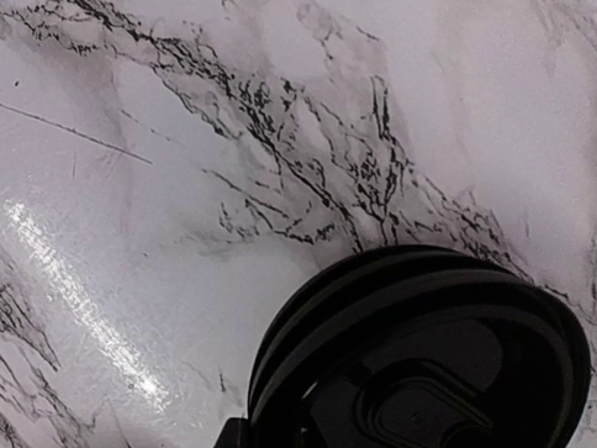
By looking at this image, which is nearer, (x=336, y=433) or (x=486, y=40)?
(x=336, y=433)

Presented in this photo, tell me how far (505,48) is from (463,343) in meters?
0.104

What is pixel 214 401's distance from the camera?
13.8cm

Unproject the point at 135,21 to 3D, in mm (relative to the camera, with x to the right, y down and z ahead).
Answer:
(-57, -72, 132)

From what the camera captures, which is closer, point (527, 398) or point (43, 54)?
point (527, 398)

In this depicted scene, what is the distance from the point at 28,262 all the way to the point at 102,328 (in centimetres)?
3.8

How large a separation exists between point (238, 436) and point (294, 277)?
0.204ft

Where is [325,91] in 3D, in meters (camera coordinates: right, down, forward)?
(0.009, -0.043, 0.134)

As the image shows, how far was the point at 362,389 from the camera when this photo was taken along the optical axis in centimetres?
9.7

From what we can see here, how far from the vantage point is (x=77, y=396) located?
0.138 meters

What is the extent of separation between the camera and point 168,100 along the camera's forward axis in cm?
13.3

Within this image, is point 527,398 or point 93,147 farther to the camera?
point 93,147

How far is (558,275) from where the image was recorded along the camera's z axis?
137 millimetres

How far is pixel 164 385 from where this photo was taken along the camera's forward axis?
5.43 inches

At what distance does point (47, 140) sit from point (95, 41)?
1.58 inches

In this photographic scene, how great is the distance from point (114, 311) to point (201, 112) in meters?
0.075

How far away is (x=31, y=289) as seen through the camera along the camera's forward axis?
5.36 inches

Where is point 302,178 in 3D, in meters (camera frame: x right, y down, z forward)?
(0.001, -0.014, 0.135)

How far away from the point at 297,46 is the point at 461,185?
0.234 ft

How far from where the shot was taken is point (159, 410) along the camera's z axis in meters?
0.138

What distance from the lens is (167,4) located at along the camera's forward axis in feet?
0.432
